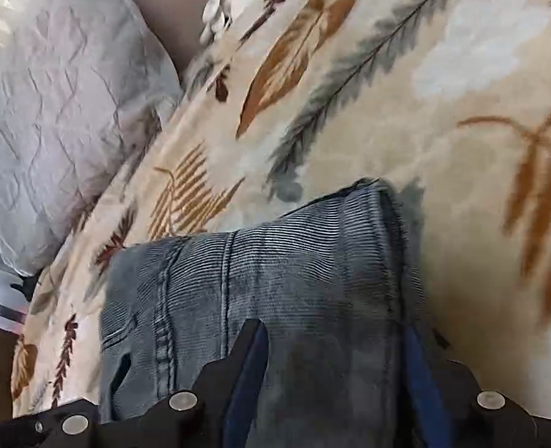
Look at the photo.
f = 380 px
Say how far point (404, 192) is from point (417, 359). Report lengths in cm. 11.3cm.
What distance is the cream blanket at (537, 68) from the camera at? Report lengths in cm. 15.2cm.
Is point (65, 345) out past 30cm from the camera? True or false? True.
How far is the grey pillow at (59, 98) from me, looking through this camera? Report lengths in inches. 19.1in.
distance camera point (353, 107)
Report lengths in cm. 24.8cm.
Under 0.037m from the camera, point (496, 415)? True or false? False.
